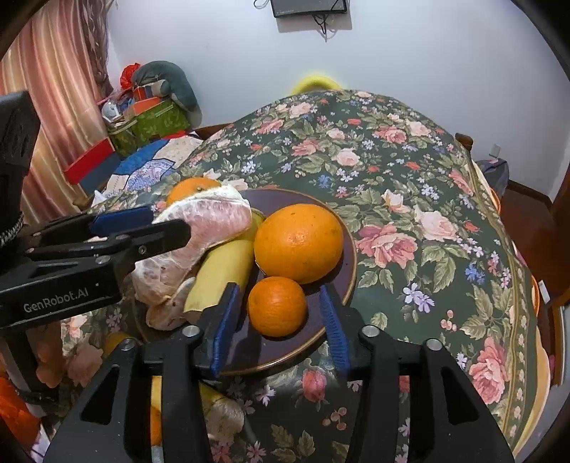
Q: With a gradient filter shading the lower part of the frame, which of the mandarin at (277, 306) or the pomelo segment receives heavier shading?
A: the mandarin
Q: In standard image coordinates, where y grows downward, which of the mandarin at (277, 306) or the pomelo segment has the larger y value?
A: the mandarin
